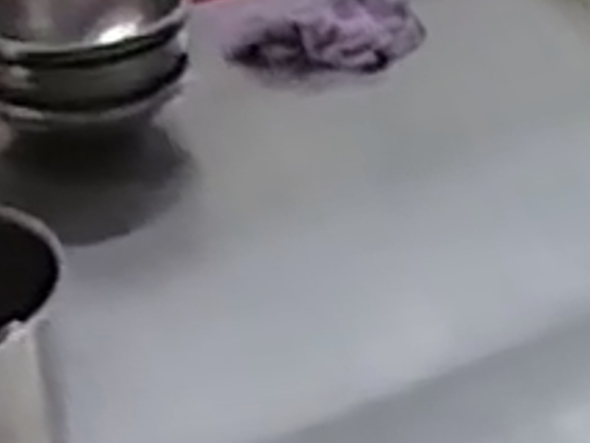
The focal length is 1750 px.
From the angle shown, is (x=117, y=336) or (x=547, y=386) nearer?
(x=547, y=386)

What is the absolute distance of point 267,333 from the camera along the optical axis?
123.0cm

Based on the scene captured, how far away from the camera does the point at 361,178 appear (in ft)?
4.591

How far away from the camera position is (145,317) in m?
1.229

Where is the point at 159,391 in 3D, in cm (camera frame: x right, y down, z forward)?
(-9.0, 11.4, 120.1)

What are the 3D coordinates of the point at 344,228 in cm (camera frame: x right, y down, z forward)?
(3.7, 0.5, 129.4)

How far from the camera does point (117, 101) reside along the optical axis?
4.437 ft

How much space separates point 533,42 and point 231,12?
0.268 meters

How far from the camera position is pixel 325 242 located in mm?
1274

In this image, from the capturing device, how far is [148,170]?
1.441m

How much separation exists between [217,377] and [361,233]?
0.528 ft

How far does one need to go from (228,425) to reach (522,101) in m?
0.426

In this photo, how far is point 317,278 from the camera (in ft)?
4.124

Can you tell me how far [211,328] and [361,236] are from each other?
13.5 centimetres

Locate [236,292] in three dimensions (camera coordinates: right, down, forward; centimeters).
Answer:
(-4.0, 5.0, 125.6)

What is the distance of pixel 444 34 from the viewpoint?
1.584 metres

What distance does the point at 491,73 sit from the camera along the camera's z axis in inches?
58.83

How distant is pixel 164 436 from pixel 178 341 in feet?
0.214

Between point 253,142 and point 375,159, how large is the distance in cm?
10.3
